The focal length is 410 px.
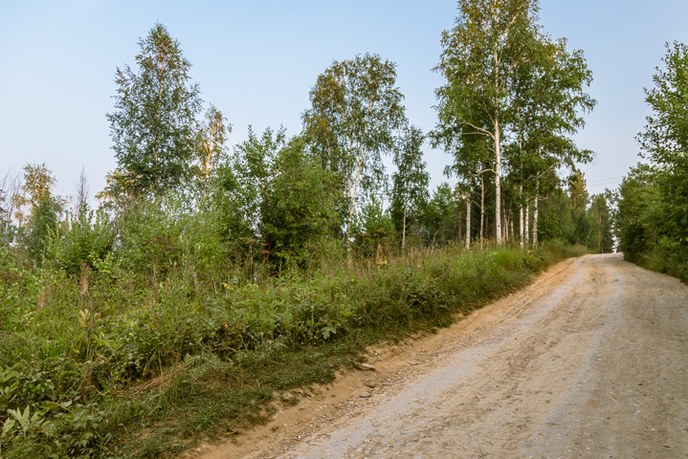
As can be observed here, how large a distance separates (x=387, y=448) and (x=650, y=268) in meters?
24.2

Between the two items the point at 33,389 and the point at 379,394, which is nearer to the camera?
the point at 33,389

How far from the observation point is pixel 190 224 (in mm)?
10088

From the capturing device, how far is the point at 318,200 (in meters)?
12.5

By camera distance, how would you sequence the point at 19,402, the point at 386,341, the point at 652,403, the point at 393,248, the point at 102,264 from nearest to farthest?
the point at 19,402, the point at 652,403, the point at 386,341, the point at 102,264, the point at 393,248

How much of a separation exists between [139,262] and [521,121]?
17832 mm

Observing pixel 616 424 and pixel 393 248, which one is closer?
pixel 616 424

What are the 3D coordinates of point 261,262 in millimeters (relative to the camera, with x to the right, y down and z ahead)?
(-2108, 842, 10733)

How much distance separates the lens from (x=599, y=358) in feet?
20.1

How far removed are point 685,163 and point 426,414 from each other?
8.49m

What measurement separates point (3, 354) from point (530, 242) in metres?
20.1

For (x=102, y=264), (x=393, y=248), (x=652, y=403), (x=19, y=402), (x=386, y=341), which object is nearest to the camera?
(x=19, y=402)

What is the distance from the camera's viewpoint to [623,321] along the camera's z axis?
8.23 meters

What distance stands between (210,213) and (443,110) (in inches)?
496

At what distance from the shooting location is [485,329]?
8.38 meters

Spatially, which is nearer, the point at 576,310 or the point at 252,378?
the point at 252,378

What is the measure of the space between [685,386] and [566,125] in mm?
16659

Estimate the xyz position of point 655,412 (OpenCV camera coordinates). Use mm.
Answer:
(3409, 1996, 4368)

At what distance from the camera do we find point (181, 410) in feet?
14.1

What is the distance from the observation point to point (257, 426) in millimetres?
4399

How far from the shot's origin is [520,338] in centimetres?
748

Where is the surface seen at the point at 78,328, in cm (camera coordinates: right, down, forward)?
(-298, 111, 479)

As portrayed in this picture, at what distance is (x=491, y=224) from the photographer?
37728mm
